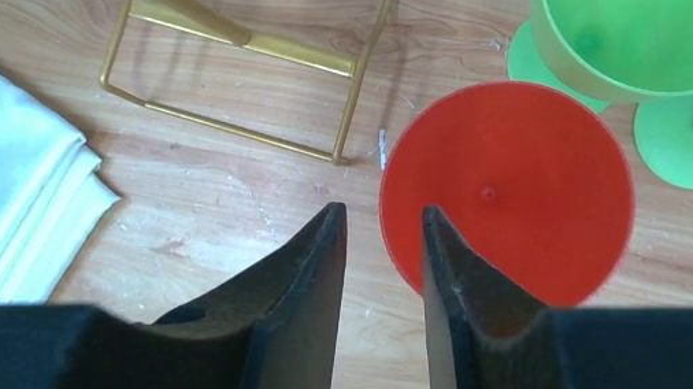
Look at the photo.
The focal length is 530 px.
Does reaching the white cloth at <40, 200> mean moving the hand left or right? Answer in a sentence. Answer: Aligning the TCP with the white cloth at <40, 200> requires a shift to the left.
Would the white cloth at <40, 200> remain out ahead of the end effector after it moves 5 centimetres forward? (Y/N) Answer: Y
